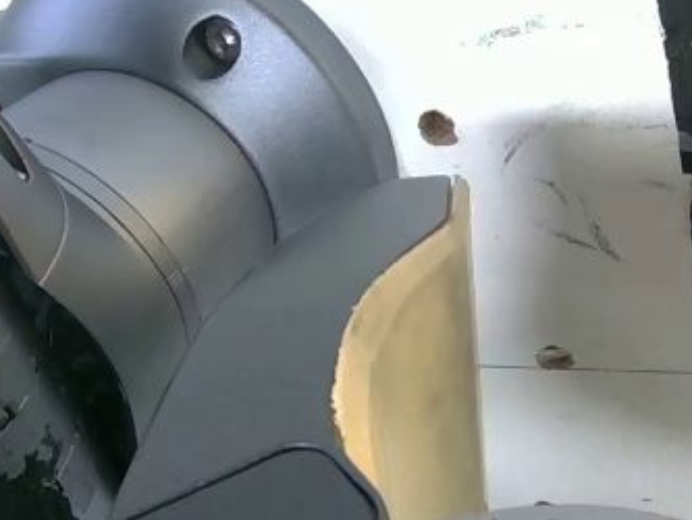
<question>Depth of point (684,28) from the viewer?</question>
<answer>14.6cm</answer>
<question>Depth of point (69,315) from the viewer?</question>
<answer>14.3cm</answer>
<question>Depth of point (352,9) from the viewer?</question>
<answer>17.5cm</answer>
